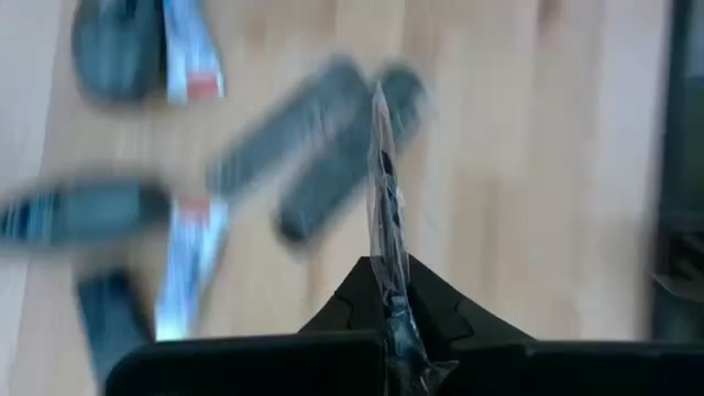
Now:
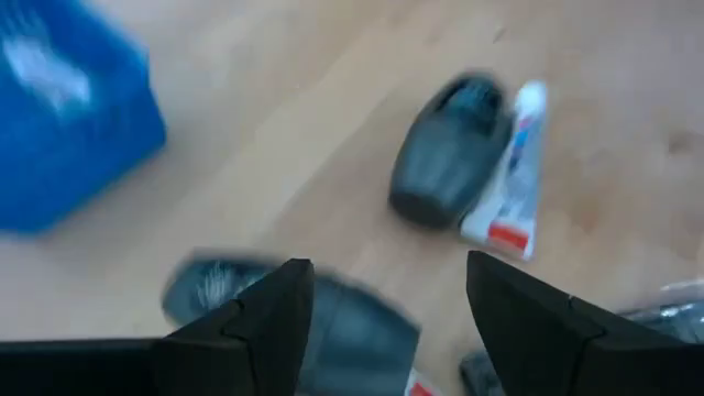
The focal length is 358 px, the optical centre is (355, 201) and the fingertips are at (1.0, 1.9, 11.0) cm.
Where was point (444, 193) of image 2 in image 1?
[123, 77]
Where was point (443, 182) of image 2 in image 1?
[117, 70]
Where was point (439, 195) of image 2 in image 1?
[118, 81]
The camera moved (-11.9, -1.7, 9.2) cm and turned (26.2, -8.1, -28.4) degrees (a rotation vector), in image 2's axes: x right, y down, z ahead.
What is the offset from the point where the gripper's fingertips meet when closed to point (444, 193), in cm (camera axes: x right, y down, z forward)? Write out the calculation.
Same point in image 1: (123, 77)
Lens distortion: small
With the camera's turn undone = (123, 77) rotated by (-26.2, 8.1, 28.4) degrees = (241, 173)
Parallax in x = 241 − 444 = -203 px
Pixels from centre = 241 − 355 = -114 px
Depth = (focal length × move right − pixels from centre × move ahead) / parallax = (358 × (-11.9) − (-114) × 9.2) / (-203) = (-4260.2 − (-1048.8)) / (-203) = -3211.4 / (-203) = 15.8 cm
Right of the camera = (x − centre x) × depth / focal length = (444 − 355) × 15.8 / 358 = 3.9 cm
Down from the camera = (y − centre y) × depth / focal length = (193 − 201) × 15.8 / 358 = -0.4 cm
Offset = (right, down, depth) − fingertips = (3.9, -0.4, 15.8) − (1.0, 1.9, 11.0) = (2.9, -2.3, 4.8) cm
Would closing now pinch that exact spot? no
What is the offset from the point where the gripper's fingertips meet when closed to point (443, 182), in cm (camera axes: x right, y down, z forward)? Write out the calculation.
Same point in image 1: (117, 70)
Lens distortion: small
With the camera's turn undone = (117, 70) rotated by (-26.2, 8.1, 28.4) degrees = (241, 167)
Parallax in x = 241 − 443 = -202 px
Pixels from centre = 241 − 355 = -114 px
Depth = (focal length × move right − pixels from centre × move ahead) / parallax = (358 × (-11.9) − (-114) × 9.2) / (-202) = (-4260.2 − (-1048.8)) / (-202) = -3211.4 / (-202) = 15.9 cm
Right of the camera = (x − centre x) × depth / focal length = (443 − 355) × 15.9 / 358 = 3.9 cm
Down from the camera = (y − centre y) × depth / focal length = (182 − 201) × 15.9 / 358 = -0.8 cm
Offset = (right, down, depth) − fingertips = (3.9, -0.8, 15.9) − (1.0, 1.9, 11.0) = (2.9, -2.7, 4.9) cm
Would closing now pinch that exact spot? no
